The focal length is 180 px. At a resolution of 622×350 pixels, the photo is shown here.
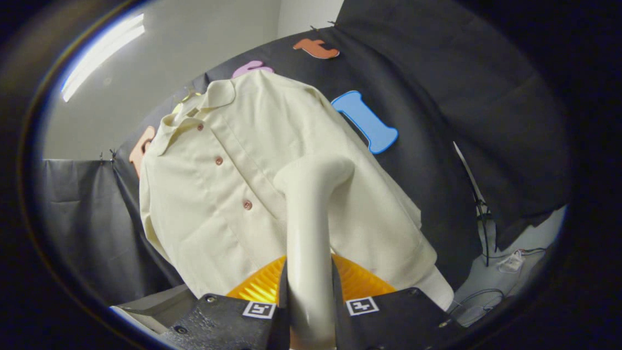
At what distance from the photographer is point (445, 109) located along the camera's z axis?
61.4 cm

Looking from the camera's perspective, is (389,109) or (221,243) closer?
(221,243)

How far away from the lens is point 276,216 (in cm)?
23.8

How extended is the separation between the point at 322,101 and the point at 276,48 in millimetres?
919

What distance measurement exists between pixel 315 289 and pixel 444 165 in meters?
0.768

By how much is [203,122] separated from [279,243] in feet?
0.932

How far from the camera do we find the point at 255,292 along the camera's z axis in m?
0.080

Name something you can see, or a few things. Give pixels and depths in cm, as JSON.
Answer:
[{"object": "cream short-sleeved shirt", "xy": [218, 194], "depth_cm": 24.9}, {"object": "garment steamer", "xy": [309, 232], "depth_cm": 12.2}]

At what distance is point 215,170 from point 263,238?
0.471 feet

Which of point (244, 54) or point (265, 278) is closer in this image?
point (265, 278)

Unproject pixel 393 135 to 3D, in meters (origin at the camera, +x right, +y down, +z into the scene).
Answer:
(0.319, -0.176, 0.638)

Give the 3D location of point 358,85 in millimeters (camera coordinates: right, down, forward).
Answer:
(221, -474, 720)

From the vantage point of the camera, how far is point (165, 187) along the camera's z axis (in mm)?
257

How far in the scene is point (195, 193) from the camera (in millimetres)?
250

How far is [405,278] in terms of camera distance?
183 millimetres

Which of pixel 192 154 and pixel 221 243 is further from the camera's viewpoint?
pixel 192 154

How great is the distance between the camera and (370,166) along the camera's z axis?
24.0 centimetres

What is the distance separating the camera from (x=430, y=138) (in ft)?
2.032
